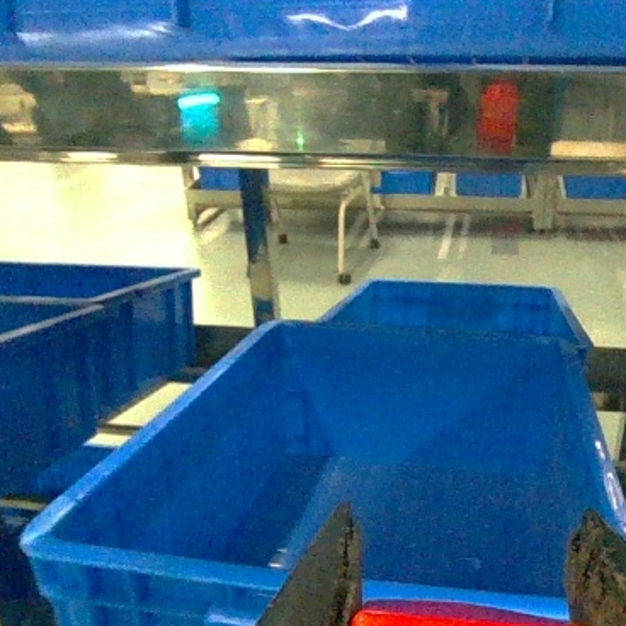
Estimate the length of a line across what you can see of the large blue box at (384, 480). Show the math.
Actual span ≈ 38.9 cm
Edge pixels: (46, 595), (592, 411)
Span in the image = sqrt((592 - 46)^2 + (595 - 411)^2) = 576 px
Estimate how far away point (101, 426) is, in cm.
95.0
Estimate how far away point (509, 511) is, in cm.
68.7
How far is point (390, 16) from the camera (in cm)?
33.6
